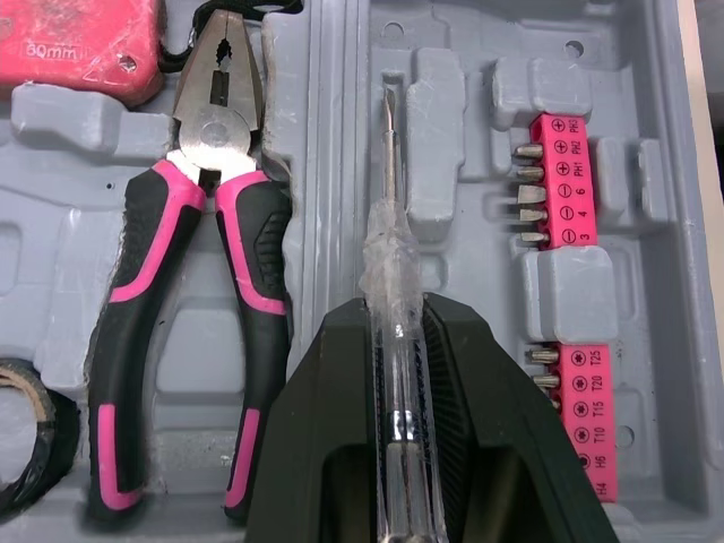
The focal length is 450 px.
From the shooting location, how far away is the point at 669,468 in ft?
0.466

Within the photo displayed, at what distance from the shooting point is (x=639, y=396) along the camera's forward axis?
0.149 metres

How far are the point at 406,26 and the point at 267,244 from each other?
0.316 ft

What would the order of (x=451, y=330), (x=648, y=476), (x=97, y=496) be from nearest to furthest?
(x=451, y=330)
(x=97, y=496)
(x=648, y=476)

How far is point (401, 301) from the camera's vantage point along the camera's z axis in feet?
0.303

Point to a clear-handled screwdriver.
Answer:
(390, 226)

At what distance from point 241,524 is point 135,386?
5.0 cm

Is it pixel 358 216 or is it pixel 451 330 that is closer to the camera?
pixel 451 330

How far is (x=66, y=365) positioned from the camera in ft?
0.418

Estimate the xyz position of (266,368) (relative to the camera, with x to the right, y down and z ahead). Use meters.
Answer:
(-0.027, 0.028, 0.129)

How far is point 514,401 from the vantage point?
65mm

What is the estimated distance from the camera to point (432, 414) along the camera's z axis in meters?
0.080

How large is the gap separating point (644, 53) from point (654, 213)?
6.1 centimetres

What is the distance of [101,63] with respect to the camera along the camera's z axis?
0.140 meters

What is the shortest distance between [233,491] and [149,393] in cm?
4.0

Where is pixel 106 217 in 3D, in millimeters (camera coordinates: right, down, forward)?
(-78, -17, 136)

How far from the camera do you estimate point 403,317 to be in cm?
9.0
